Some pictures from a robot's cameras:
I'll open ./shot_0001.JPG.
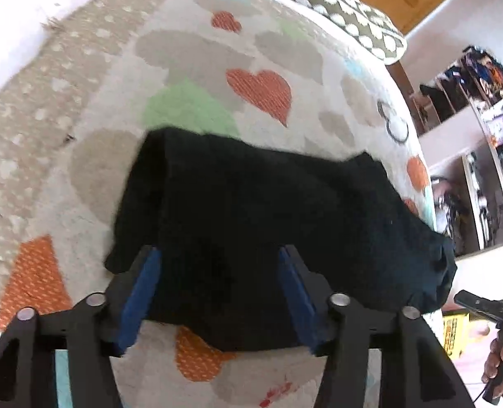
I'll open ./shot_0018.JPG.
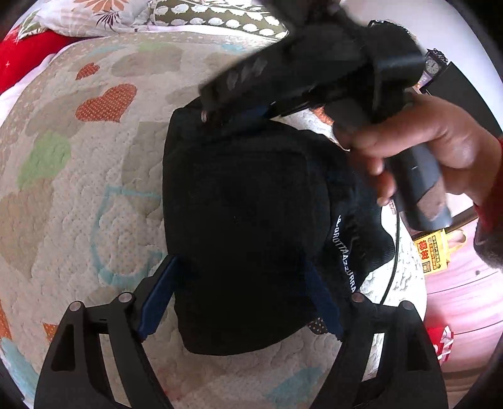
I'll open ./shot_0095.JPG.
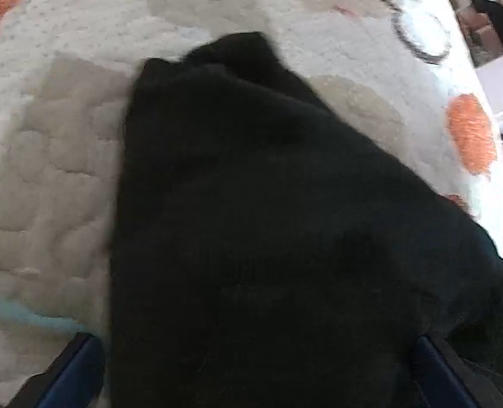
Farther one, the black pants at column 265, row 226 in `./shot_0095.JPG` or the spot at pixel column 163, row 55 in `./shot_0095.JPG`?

the spot at pixel column 163, row 55 in `./shot_0095.JPG`

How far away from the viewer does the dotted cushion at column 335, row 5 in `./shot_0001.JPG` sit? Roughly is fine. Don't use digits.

forty-four centimetres

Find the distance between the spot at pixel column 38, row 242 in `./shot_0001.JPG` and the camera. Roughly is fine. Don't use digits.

fourteen centimetres

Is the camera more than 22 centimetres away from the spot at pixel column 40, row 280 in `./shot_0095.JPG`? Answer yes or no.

no

